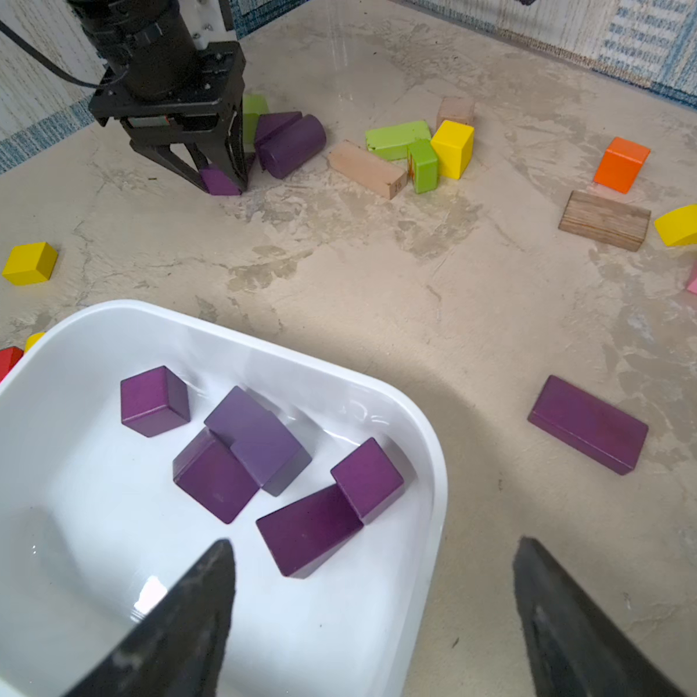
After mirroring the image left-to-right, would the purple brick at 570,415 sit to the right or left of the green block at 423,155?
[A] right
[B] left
B
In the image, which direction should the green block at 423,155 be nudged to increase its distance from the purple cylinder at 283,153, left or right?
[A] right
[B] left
A
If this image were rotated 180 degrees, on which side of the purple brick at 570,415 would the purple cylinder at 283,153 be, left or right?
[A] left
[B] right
B
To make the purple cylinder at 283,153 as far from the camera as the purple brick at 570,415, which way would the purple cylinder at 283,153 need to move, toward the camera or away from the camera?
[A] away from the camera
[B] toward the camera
B
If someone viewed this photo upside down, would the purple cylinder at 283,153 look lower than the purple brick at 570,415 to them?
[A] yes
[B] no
A
